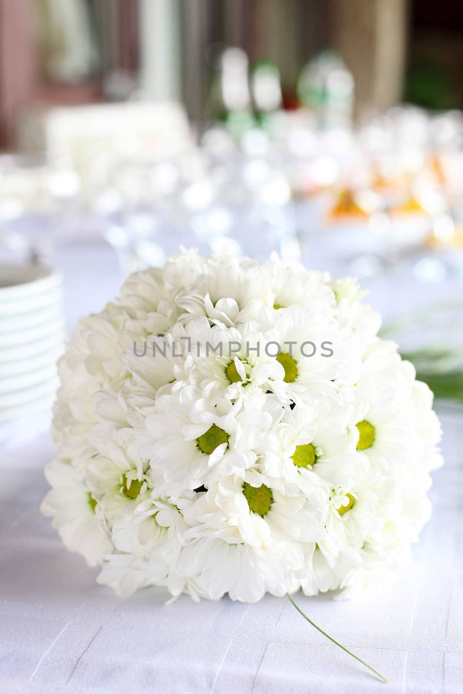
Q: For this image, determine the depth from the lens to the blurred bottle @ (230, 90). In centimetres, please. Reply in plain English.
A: The blurred bottle @ (230, 90) sits about 317.7 centimeters away.
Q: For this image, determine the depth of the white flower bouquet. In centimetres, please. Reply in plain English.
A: The white flower bouquet sits about 67.9 centimeters away.
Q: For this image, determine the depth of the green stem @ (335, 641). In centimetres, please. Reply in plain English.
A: The green stem @ (335, 641) sits about 69.5 centimeters away.
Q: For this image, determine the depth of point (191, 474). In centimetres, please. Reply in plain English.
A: Point (191, 474) sits about 68.9 centimeters away.
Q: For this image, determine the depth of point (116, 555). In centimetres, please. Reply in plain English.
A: Point (116, 555) sits about 73.9 centimeters away.
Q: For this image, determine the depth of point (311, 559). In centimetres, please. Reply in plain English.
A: Point (311, 559) sits about 72.7 centimeters away.
